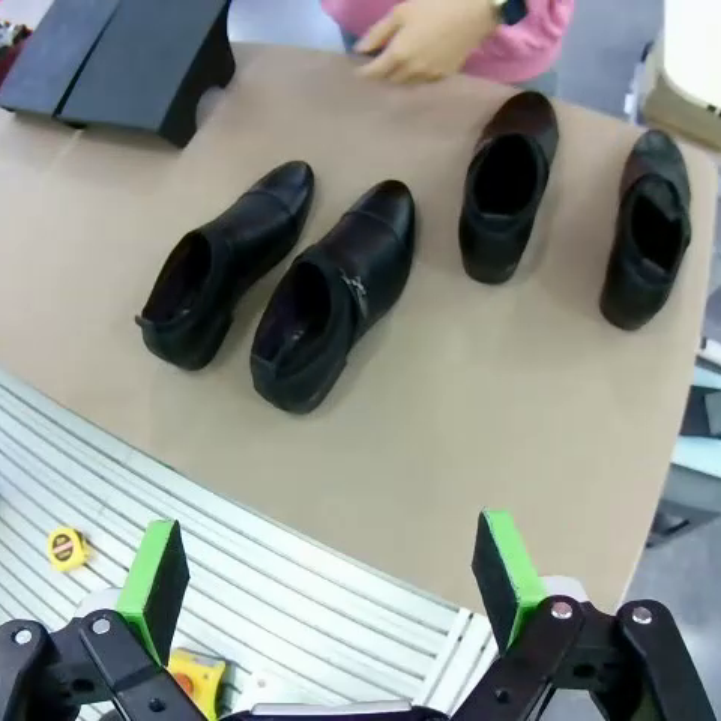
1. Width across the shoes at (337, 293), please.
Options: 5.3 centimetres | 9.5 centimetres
9.5 centimetres
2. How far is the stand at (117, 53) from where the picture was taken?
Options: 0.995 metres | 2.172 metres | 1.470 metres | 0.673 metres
0.673 metres
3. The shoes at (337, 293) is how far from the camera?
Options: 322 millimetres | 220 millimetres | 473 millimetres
473 millimetres
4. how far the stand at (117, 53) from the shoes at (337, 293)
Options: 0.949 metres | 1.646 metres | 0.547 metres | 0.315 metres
0.547 metres
